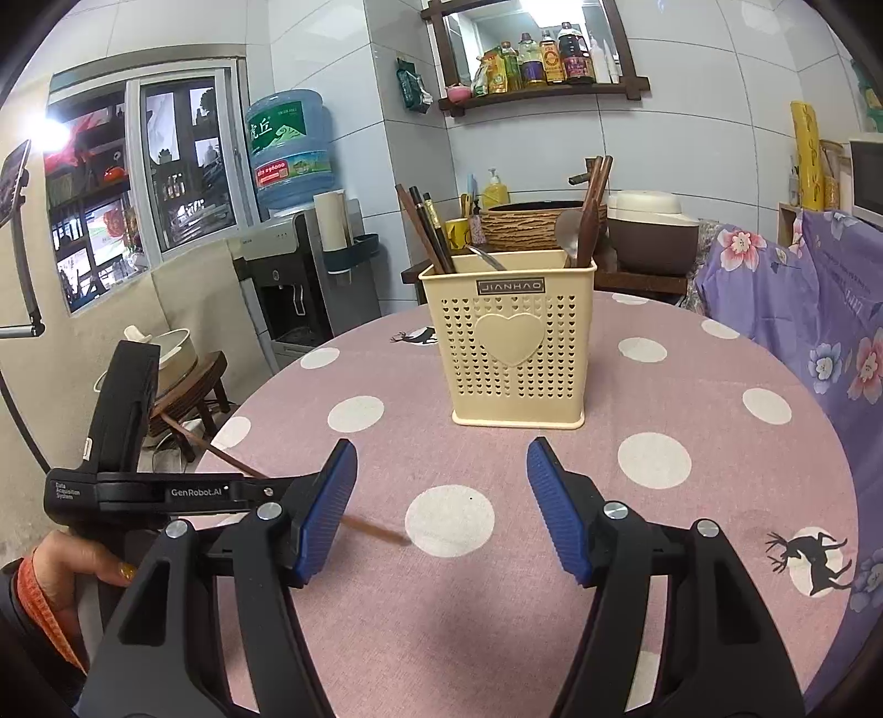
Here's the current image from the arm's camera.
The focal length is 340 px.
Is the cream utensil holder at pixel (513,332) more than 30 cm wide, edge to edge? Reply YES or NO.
NO
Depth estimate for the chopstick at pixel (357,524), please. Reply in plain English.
The camera sees the chopstick at pixel (357,524) at a depth of 245 mm.
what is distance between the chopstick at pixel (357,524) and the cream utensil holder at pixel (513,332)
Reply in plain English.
The real-world distance between the chopstick at pixel (357,524) and the cream utensil holder at pixel (513,332) is approximately 202 mm.
